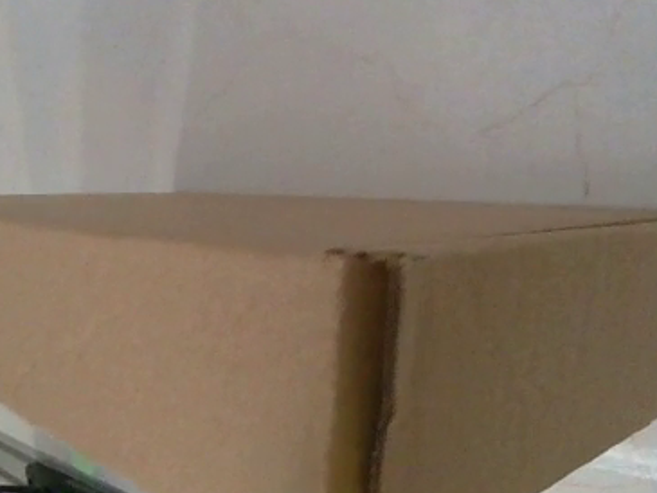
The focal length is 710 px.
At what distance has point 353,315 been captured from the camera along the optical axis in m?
0.092

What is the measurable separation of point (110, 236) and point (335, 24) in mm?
197

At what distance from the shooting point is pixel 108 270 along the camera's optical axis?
0.436 feet

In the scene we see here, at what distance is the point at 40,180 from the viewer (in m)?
0.521

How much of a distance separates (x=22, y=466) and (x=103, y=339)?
576mm

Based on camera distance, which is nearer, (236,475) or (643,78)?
(236,475)

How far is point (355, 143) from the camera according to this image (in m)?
0.301

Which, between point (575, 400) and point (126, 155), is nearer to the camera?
point (575, 400)

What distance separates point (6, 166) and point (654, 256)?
530mm

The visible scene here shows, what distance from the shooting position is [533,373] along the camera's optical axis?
12.4 centimetres

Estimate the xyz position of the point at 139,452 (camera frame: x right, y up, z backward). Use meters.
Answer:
(-0.036, -0.040, -0.133)

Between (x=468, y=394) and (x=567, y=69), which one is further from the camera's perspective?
(x=567, y=69)

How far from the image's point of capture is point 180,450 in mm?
122

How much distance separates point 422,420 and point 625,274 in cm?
6.9

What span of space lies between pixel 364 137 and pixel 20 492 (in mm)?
453

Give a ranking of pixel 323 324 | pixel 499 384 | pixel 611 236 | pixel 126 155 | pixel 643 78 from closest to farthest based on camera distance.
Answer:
1. pixel 323 324
2. pixel 499 384
3. pixel 611 236
4. pixel 643 78
5. pixel 126 155

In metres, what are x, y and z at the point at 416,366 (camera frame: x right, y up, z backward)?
(0.012, -0.017, -0.098)

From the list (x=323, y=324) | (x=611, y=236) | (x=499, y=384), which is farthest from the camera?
(x=611, y=236)

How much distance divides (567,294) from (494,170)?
5.30 inches

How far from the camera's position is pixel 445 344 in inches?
4.03

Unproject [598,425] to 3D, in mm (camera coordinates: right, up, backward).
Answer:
(58, -39, -153)

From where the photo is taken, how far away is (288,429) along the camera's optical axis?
0.100 metres

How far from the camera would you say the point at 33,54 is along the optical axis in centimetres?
50.3
